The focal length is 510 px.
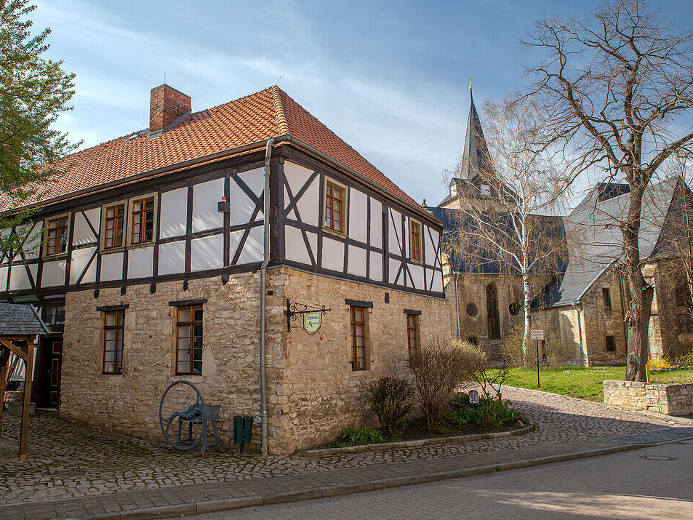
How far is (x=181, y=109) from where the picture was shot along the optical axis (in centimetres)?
1677

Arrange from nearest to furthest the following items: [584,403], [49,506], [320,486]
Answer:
[49,506], [320,486], [584,403]

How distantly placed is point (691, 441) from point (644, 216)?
7.03 m

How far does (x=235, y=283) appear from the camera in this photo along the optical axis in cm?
1011

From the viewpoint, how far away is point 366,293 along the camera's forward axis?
40.0 ft

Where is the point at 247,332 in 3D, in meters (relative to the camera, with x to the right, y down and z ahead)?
(-1.90, 1.38, 9.73)

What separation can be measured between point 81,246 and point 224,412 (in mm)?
6400

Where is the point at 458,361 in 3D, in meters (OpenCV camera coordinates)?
(2.69, 2.44, 12.41)

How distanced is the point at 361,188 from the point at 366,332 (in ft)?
11.5

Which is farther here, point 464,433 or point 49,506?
point 464,433

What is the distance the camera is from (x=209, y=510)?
20.6 ft

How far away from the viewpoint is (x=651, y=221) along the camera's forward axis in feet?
51.1

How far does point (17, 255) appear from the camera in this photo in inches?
567

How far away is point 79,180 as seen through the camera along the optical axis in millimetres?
14202

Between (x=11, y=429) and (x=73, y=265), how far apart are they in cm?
416

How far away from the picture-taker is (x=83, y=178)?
46.7 ft

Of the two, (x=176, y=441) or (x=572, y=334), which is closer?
(x=176, y=441)

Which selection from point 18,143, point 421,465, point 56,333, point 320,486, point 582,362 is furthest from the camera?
point 582,362

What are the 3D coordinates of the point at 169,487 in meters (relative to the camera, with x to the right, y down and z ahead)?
(-2.46, 3.16, 6.98)

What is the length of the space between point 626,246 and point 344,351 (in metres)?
10.5

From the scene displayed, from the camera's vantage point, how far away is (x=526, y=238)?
1058 inches

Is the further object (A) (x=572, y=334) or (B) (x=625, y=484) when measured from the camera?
(A) (x=572, y=334)

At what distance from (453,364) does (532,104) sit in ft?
32.8
